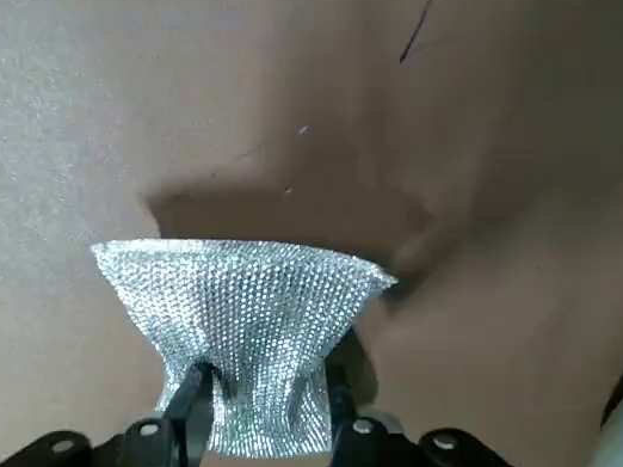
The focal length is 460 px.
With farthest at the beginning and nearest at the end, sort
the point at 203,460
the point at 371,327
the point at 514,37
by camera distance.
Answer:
the point at 203,460
the point at 371,327
the point at 514,37

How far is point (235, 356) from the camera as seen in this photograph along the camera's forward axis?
14.7cm

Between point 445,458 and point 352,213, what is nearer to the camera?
point 445,458

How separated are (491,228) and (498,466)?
3.16 inches

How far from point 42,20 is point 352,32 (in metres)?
0.08

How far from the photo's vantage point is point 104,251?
0.446 ft

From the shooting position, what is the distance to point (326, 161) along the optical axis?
140 millimetres

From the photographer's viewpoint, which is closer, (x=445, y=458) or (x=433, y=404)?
(x=445, y=458)

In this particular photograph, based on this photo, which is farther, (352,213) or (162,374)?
(162,374)

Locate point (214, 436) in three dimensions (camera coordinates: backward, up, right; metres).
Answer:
(-0.166, -0.073, -0.035)

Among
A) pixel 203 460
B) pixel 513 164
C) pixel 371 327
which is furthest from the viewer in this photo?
pixel 203 460

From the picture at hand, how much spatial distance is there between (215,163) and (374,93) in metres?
0.05

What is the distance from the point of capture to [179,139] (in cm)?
13.5

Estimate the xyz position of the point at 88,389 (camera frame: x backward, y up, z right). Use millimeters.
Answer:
(-201, -69, -98)

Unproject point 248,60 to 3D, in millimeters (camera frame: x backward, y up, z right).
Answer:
(-122, 47, -17)

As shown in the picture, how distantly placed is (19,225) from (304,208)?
0.316ft

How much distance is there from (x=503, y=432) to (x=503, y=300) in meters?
0.09

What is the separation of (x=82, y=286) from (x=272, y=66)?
0.350ft

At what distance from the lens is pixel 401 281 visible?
0.17 metres

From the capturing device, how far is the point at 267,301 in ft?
0.45

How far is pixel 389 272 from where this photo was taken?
0.540 ft

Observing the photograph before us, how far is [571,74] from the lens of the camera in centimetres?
12.6

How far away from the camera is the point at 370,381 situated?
19.9 cm
